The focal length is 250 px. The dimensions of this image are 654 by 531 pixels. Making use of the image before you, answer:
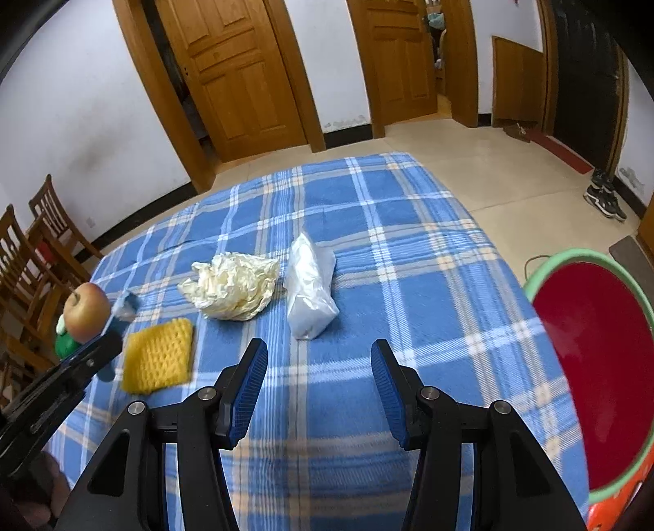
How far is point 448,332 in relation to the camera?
0.470 ft

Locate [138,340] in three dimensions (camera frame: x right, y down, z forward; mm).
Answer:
(-158, 53, 171)

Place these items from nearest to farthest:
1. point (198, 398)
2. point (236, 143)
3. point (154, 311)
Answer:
1. point (198, 398)
2. point (154, 311)
3. point (236, 143)

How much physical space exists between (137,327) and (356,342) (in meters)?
0.216

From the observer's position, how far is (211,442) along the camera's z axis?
5.4 cm

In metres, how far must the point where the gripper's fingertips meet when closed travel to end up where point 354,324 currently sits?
0.040

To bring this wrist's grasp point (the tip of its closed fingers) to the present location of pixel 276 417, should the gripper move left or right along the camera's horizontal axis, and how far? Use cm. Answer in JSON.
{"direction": "left", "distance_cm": 2.8}

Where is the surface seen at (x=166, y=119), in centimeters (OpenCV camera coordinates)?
(-101.7, -104.8, 117.2)

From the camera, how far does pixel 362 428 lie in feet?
0.395

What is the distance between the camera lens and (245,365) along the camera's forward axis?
0.306ft

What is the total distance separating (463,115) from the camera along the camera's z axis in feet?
5.172

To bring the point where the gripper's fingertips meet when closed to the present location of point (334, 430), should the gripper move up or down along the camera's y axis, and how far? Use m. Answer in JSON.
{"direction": "down", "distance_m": 0.048}

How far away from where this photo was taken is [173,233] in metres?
0.288

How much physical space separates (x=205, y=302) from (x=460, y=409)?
15.0cm

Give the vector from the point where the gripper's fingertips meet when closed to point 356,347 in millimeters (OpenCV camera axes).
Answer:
(21, 6, 23)

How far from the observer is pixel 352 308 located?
17.1 centimetres

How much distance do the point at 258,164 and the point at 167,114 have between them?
2.627 feet

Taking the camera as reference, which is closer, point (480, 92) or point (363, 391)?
point (363, 391)

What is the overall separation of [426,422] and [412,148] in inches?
68.03

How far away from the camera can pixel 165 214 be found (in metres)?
1.628

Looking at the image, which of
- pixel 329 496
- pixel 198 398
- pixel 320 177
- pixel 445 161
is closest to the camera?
pixel 198 398

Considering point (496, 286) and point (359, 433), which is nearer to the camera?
point (359, 433)

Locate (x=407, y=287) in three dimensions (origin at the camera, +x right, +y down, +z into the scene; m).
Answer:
(0.060, 0.006, 0.170)

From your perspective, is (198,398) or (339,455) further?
(339,455)

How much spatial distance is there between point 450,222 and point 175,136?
1798mm

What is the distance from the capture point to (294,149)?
1744 mm

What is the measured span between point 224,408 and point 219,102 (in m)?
2.120
